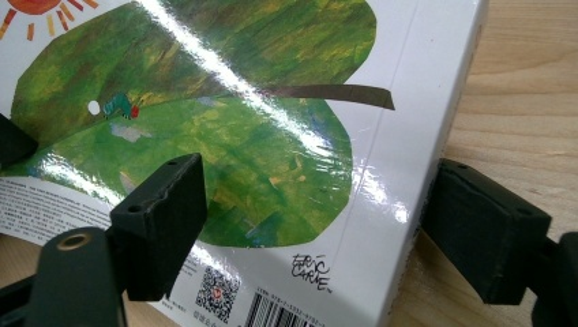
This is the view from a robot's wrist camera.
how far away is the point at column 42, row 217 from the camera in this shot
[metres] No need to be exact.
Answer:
0.12 m.
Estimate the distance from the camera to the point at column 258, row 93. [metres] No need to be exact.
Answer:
0.09 m.
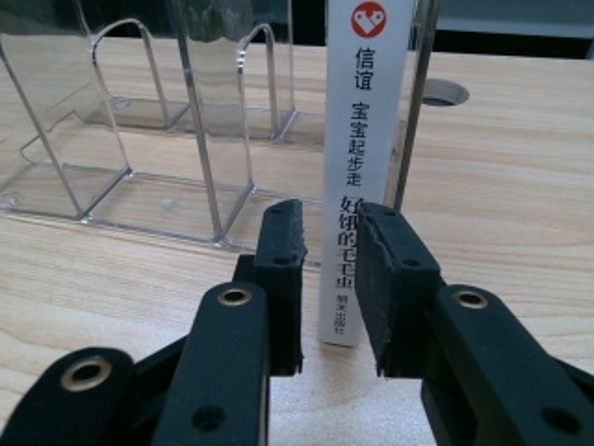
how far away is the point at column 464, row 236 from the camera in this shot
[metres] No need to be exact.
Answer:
0.20 m.
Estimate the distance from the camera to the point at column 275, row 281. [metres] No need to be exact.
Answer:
0.08 m.
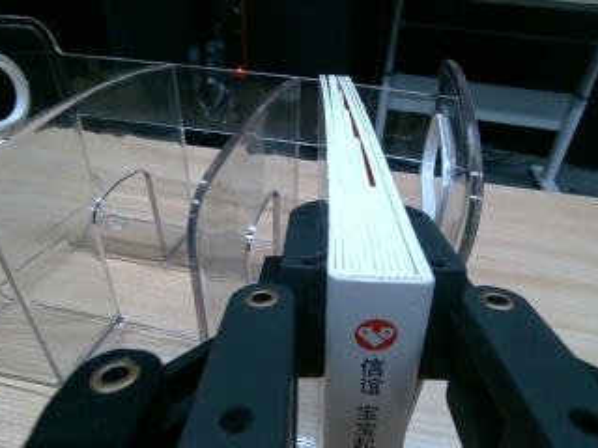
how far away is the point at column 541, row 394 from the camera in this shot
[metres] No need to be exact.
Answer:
0.05 m.
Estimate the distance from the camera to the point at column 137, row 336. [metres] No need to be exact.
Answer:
0.23 m.
